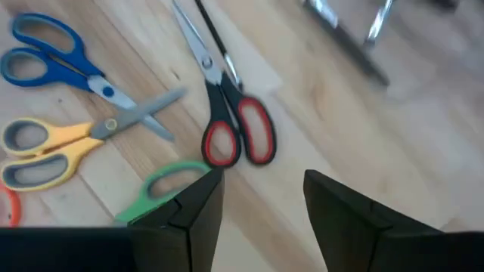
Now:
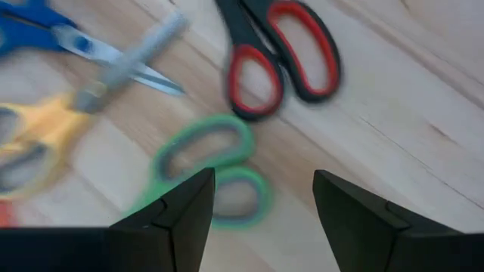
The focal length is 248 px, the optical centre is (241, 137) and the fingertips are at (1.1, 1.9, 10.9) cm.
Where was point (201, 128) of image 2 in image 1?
[182, 166]
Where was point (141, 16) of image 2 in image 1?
[153, 81]
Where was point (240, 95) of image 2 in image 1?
[212, 150]
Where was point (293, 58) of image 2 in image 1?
[248, 135]
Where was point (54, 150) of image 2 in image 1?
[70, 162]
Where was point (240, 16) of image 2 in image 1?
[221, 100]
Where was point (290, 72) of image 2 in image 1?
[245, 143]
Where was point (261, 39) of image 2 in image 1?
[231, 118]
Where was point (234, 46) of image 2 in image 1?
[213, 119]
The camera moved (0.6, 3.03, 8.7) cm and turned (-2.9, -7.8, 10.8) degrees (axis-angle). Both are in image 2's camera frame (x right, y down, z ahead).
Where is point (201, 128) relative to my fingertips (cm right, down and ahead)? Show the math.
Match in image 1: (182, 166)
Lens distortion: small
Corrected for the turn = (182, 166) rotated by (2.9, 7.8, -10.8) degrees = (222, 160)
Shift in y = 160 - 128 = 32 px
Pixels from centre = 160 - 137 = 23 px
Depth = (focal length · move down - pixels from centre · move ahead) / shift = (248 · 3.03 - 23 · 8.7) / 32 = (751.44 - 200.1) / 32 = 551.34 / 32 = 17.2 cm
Right of the camera = (x - centre x) · depth / focal length = (201 - 241) · 17.2 / 248 = -2.8 cm
Down from the camera = (y - centre y) · depth / focal length = (128 - 137) · 17.2 / 248 = -0.6 cm
Offset = (right, down, depth) - fingertips = (-2.8, -0.6, 17.2) - (1.1, 1.9, 10.9) = (-3.9, -2.5, 6.3) cm
Between the fingers? no
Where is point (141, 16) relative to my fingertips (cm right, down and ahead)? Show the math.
Match in image 1: (153, 81)
Lens distortion: small
Corrected for the turn = (153, 81) rotated by (2.9, 7.8, -10.8) degrees = (179, 84)
Shift in y = 84 - 16 = 68 px
Pixels from centre = 84 - 137 = -53 px
Depth = (focal length · move down - pixels from centre · move ahead) / shift = (248 · 3.03 - (-53) · 8.7) / 68 = (751.44 - (-461.1)) / 68 = 1212.54 / 68 = 17.8 cm
Right of the camera ≈ -7.3 cm
Down from the camera ≈ -8.8 cm
Offset = (right, down, depth) - fingertips = (-7.3, -8.8, 17.8) - (1.1, 1.9, 10.9) = (-8.4, -10.7, 6.9) cm
Between the fingers? no
